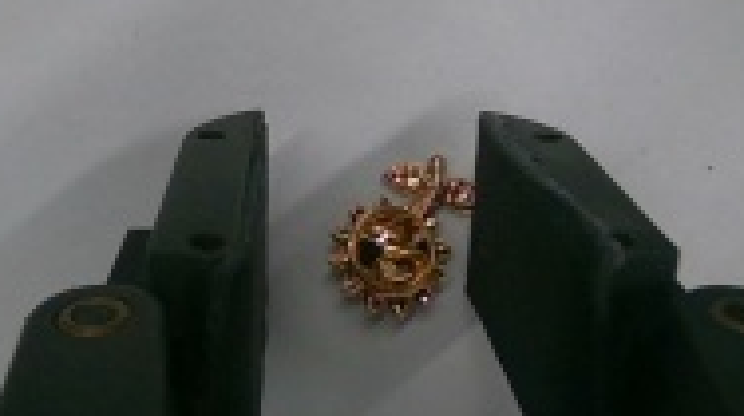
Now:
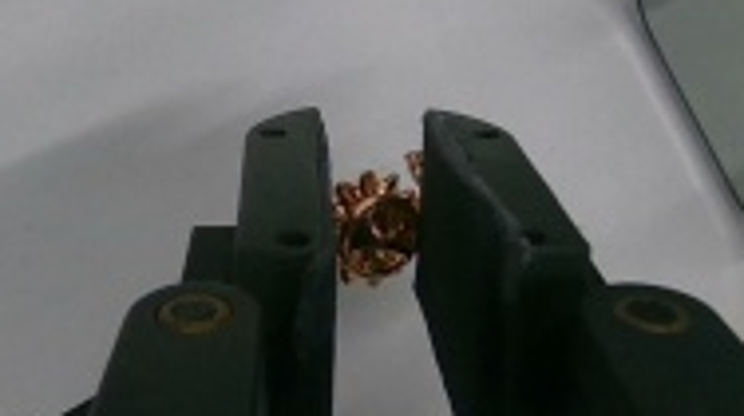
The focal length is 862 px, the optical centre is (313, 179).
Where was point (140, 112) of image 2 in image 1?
[167, 137]
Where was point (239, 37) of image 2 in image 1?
[261, 30]
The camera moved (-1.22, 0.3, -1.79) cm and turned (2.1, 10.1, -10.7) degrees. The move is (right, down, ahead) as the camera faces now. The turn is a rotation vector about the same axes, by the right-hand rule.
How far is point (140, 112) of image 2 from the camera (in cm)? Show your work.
Same point in image 1: (167, 137)
Lens distortion: small
With the camera's turn undone = (167, 137) rotated by (-2.1, -10.1, 10.7) degrees = (13, 125)
Parallax in x = 13 − 140 = -127 px
Pixels from centre = 13 − 313 = -300 px
Depth = (focal length × move right − pixels from centre × move ahead) / parallax = (862 × (-1.22) − (-300) × (-1.79)) / (-127) = (-1051.64 − 537) / (-127) = -1588.64 / (-127) = 12.5 cm
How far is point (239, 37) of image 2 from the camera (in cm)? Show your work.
Same point in image 1: (261, 30)
Lens distortion: small
With the camera's turn undone = (261, 30) rotated by (-2.1, -10.1, 10.7) degrees = (133, 38)
Parallax in x = 133 − 239 = -106 px
Pixels from centre = 133 − 313 = -180 px
Depth = (focal length × move right − pixels from centre × move ahead) / parallax = (862 × (-1.22) − (-180) × (-1.79)) / (-106) = (-1051.64 − 322.2) / (-106) = -1373.84 / (-106) = 13.0 cm
